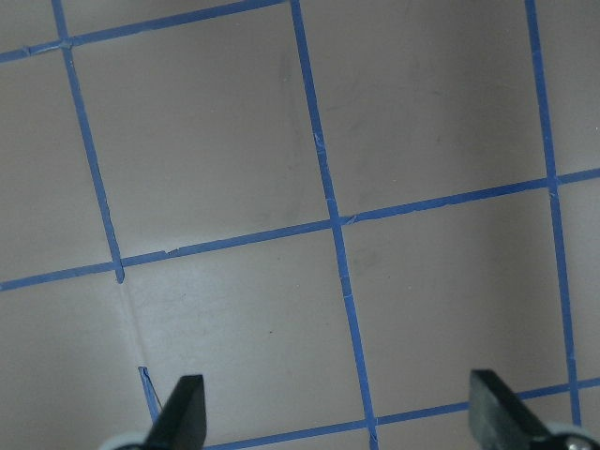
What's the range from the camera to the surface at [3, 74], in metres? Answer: 0.459
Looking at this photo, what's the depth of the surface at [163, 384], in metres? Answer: 0.507
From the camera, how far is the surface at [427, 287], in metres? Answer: 0.490
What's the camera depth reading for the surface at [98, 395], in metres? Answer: 0.509
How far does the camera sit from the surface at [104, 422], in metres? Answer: 0.514
